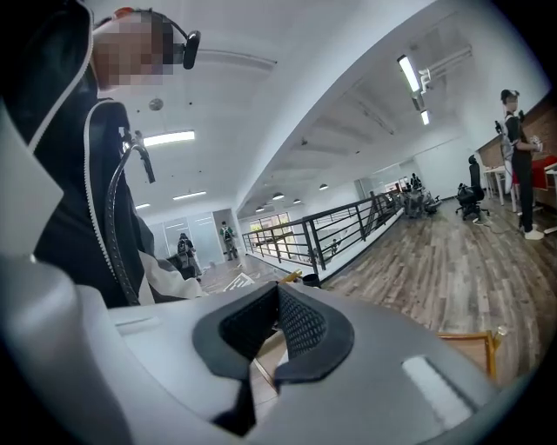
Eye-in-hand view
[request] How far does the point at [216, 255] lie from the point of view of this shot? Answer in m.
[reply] 5.16 metres
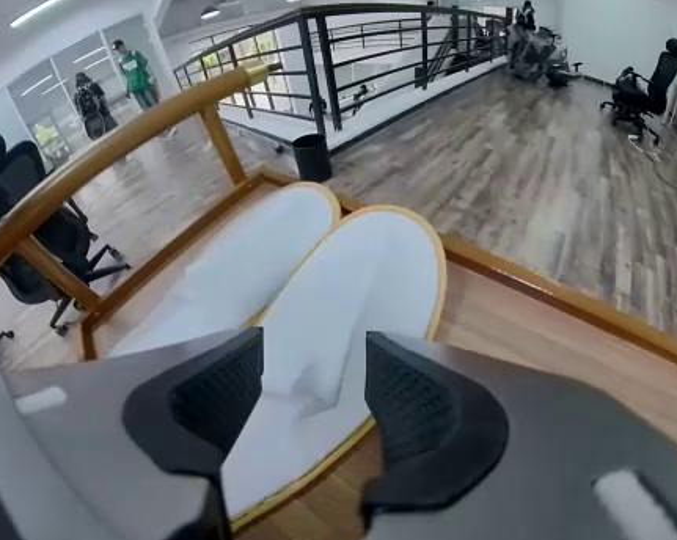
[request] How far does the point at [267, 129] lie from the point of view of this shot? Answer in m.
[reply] 1.90 metres
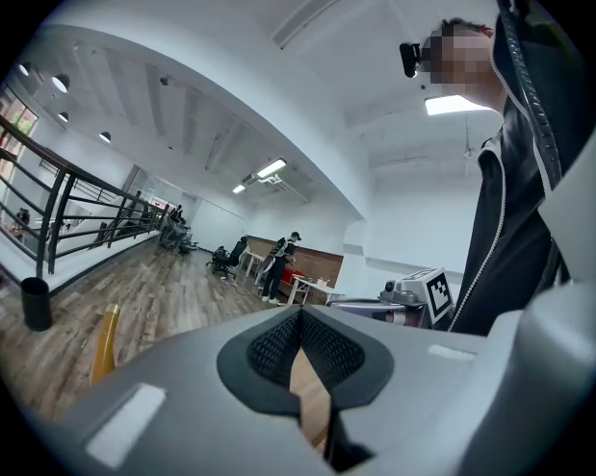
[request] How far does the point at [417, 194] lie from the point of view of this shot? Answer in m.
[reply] 2.03 metres
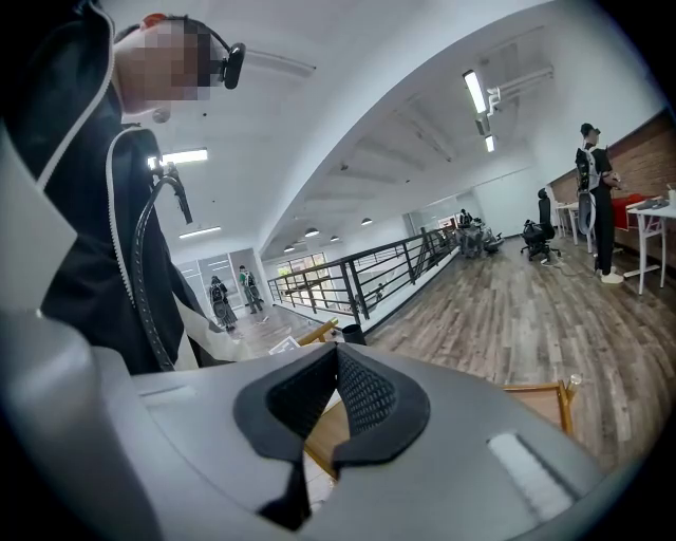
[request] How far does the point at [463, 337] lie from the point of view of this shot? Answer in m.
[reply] 1.17 metres
